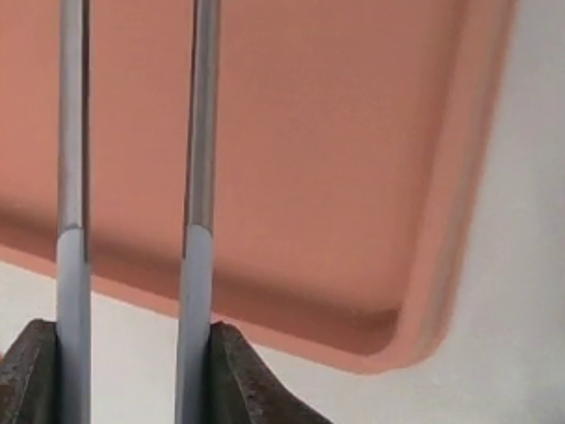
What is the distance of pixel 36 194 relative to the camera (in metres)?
0.351

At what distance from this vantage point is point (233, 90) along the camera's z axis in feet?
1.054

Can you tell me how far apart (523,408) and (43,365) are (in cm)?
23.4

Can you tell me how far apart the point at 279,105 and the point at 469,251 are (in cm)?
8.9

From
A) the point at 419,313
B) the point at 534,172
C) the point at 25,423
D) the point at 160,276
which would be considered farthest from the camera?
the point at 160,276

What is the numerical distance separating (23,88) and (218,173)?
0.101 meters

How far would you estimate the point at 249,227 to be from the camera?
1.056 ft

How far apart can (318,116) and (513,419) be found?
133mm

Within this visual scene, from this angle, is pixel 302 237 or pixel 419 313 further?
pixel 302 237

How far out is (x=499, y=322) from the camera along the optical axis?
1.011 ft

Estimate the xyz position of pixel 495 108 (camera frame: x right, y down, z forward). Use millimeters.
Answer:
(73, -36, 303)

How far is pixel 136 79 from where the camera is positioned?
333 mm

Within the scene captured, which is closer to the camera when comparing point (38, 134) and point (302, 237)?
point (302, 237)

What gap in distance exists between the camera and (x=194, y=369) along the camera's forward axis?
12.8cm

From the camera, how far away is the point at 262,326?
297 millimetres

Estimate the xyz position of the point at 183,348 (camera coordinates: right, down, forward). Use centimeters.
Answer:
(-1.7, 2.2, 13.0)

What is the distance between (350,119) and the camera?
0.308m

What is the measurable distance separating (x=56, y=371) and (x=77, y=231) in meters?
0.032

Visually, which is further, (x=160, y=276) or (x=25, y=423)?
(x=160, y=276)

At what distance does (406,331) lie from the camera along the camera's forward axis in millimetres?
280

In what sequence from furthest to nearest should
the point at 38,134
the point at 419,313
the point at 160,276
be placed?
the point at 38,134 → the point at 160,276 → the point at 419,313

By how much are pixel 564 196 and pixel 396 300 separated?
2.65 inches

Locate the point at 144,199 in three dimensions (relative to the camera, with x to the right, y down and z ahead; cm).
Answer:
(-5.9, -0.5, 33.5)
